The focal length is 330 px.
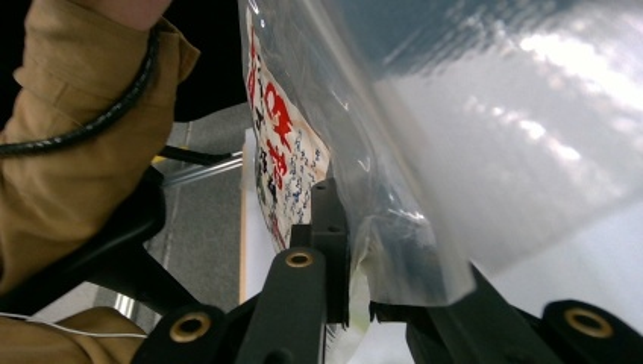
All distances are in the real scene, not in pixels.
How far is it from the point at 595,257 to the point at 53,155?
1.367 feet

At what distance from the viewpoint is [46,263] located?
33.6 cm

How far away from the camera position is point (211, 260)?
116.9cm

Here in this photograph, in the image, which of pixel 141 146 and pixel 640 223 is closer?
pixel 640 223

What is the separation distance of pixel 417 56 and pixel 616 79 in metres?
0.17

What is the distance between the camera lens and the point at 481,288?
2.43 inches

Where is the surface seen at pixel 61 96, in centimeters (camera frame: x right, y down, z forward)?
(-20.3, -6.7, 25.6)

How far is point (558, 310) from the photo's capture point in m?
0.06

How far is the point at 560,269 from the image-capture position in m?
0.22

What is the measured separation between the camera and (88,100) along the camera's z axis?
26.4 cm

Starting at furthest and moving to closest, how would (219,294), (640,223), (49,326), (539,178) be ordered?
1. (219,294)
2. (49,326)
3. (539,178)
4. (640,223)

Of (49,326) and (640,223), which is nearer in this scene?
(640,223)

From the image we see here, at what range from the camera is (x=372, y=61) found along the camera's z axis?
360mm

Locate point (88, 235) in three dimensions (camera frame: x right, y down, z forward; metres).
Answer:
(-0.245, 0.057, 0.345)

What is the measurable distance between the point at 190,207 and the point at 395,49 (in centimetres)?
119.0

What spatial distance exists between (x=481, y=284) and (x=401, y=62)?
32.9 cm

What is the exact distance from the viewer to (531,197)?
0.25m

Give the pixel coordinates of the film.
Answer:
(425, 188)
